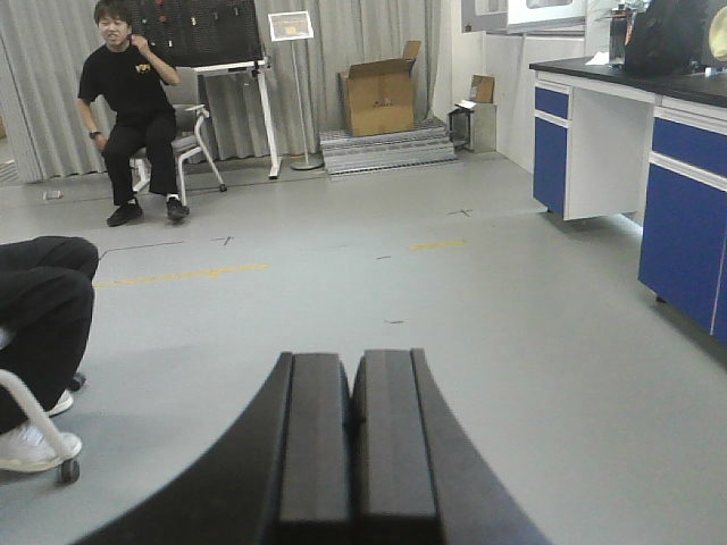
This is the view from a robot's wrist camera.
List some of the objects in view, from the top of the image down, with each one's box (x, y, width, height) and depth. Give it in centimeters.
1. black backpack: [624, 0, 83, 77], 179.6 cm
2. black pegboard: [127, 0, 137, 67], 385.5 cm
3. clear bottle: [609, 3, 25, 62], 210.0 cm
4. white sign stand: [268, 11, 56, 159], 406.5 cm
5. small cardboard box: [341, 41, 79, 95], 421.5 cm
6. small cardboard box: [469, 75, 26, 28], 427.0 cm
7. blue and white cabinet: [533, 83, 38, 133], 256.0 cm
8. blue and white cabinet: [640, 98, 87, 245], 170.7 cm
9. gray metal box: [465, 103, 31, 50], 429.3 cm
10. stacked metal panel: [320, 118, 137, 58], 415.9 cm

